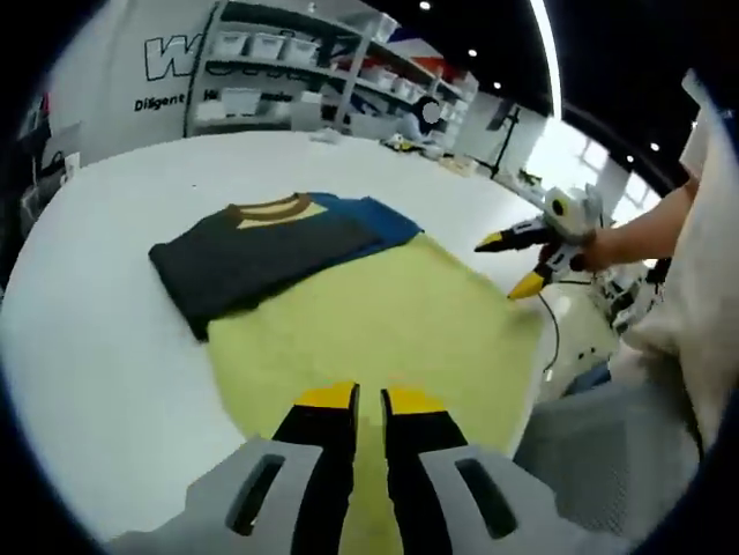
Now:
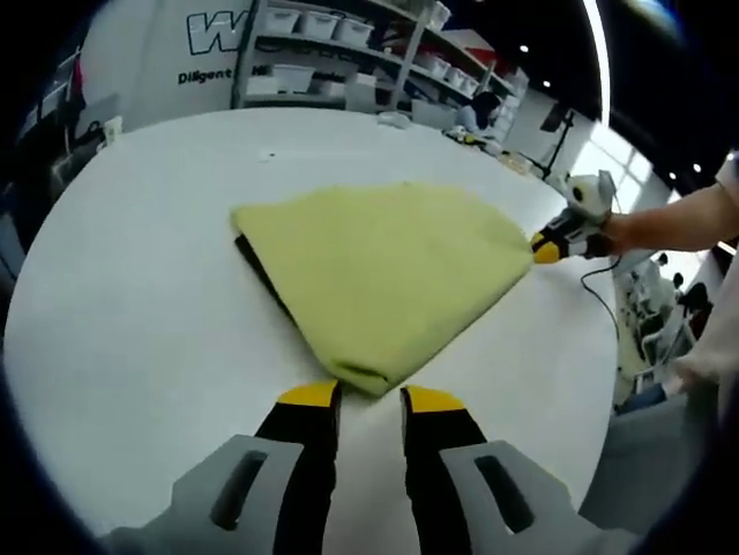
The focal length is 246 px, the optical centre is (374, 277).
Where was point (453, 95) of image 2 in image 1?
[401, 105]
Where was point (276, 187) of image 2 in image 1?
[190, 215]
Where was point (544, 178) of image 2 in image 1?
[492, 177]
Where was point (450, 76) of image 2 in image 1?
[397, 87]
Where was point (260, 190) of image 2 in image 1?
[178, 218]
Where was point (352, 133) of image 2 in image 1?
[278, 154]
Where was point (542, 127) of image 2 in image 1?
[488, 127]
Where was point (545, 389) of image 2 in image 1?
[420, 377]
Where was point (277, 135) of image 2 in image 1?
[206, 165]
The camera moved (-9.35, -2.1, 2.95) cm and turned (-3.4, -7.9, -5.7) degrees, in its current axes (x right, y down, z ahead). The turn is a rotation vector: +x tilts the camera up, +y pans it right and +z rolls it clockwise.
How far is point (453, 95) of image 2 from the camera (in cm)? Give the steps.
In image 1: (401, 105)
Lens distortion: too large to triangulate
Depth by eye ≈ 291.9 cm
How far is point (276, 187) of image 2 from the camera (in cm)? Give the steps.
In image 1: (190, 215)
Lens distortion: too large to triangulate
Depth by eye ≈ 26.7 cm
